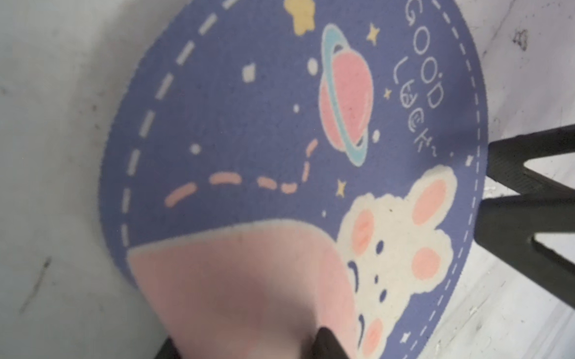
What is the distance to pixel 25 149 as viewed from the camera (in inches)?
2.46

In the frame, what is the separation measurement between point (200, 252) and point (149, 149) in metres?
0.026

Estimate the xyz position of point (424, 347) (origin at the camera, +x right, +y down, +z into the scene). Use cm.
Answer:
(6.8, 7.9, 18.0)

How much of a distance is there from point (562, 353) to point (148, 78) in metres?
0.409

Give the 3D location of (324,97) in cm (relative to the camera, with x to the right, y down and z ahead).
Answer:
(1.0, -2.1, 8.9)

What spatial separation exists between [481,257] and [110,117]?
0.629ft

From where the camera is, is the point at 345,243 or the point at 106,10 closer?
the point at 106,10

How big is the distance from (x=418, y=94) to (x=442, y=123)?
2.1 cm

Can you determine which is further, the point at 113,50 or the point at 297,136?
the point at 297,136

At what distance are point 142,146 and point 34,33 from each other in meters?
0.029

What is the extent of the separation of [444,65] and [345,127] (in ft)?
0.170

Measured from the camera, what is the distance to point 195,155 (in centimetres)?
7.4

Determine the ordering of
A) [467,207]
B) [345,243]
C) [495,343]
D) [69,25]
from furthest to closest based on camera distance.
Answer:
[495,343] > [467,207] > [345,243] > [69,25]

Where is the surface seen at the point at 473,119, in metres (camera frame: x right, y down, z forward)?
(0.076, -0.024, 0.142)

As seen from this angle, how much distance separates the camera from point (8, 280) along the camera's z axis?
67 mm

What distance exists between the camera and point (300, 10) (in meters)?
0.079

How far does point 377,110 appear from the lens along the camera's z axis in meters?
0.105

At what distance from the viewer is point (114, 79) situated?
6.8cm

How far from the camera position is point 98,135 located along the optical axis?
6.9 centimetres

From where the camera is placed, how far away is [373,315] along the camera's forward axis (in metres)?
0.134

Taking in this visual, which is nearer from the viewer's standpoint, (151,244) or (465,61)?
(151,244)

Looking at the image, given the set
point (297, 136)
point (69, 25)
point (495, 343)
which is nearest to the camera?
point (69, 25)

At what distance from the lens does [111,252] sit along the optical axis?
0.251 ft
